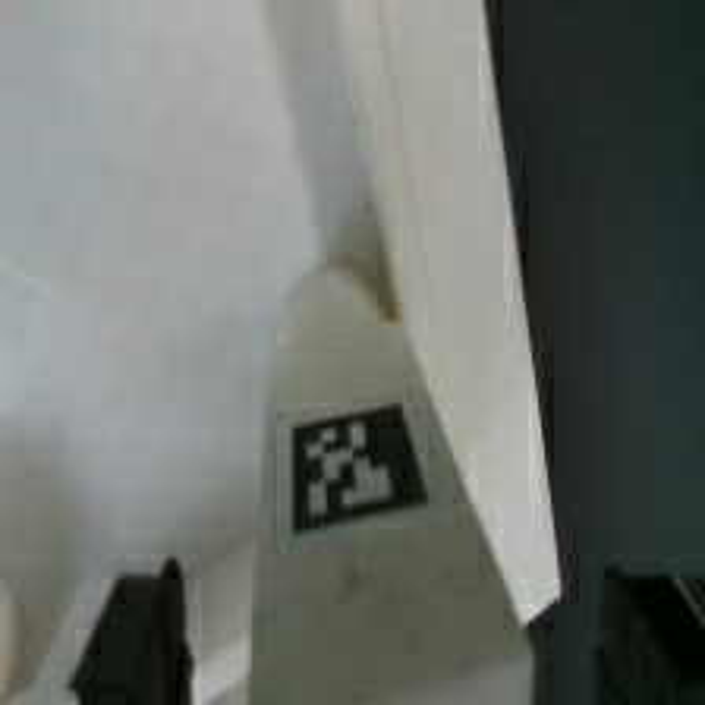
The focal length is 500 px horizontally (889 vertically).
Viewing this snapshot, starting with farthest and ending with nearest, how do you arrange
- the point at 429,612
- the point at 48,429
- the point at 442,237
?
the point at 48,429 → the point at 442,237 → the point at 429,612

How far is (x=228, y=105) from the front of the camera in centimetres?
12.5

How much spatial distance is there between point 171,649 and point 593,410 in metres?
0.134

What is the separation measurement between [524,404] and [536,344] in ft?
0.109

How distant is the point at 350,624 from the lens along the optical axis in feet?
0.203

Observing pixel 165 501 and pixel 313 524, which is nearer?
pixel 313 524

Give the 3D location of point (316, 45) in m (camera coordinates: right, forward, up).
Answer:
(-0.010, 0.125, 0.042)

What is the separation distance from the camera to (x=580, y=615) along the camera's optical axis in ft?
0.577

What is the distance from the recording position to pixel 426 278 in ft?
0.370

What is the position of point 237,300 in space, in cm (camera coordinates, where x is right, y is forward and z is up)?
(-3.3, 13.5, 0.7)

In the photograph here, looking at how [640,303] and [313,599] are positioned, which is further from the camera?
[640,303]

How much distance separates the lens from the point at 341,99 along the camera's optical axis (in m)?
0.128

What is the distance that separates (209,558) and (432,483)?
93 millimetres

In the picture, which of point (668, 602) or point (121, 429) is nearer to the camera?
point (668, 602)

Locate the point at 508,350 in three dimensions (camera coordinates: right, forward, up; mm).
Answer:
(36, 119, -1)

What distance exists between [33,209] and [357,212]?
0.081 m

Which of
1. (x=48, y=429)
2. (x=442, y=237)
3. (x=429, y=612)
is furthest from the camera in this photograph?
(x=48, y=429)

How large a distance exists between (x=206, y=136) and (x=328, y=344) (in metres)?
0.045

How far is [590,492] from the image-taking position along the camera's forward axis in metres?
0.166

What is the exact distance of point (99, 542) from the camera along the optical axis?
0.469ft

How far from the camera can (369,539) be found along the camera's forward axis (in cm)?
7.1

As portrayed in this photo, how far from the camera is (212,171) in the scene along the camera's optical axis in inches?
5.02

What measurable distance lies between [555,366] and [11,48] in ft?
0.504
